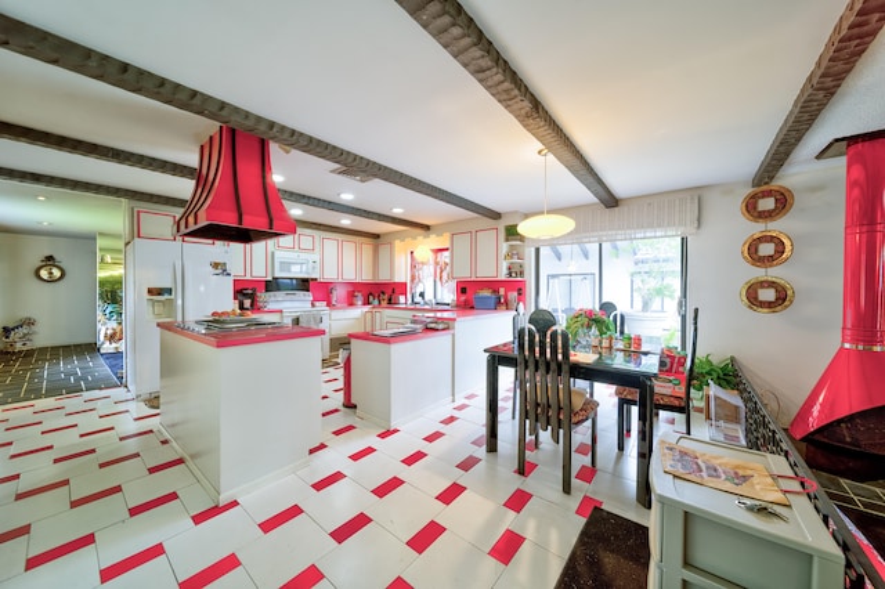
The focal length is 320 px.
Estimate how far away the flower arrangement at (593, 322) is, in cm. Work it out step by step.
Endpoints: (565, 328), (612, 321)
True size ≈ 37.9 cm
Size in pixels = √((612 - 565)² + (328 - 321)²) = 48 px
Distance = focal length × true size / size in pixels = 320 × 37.9 / 48 = 252.7 cm
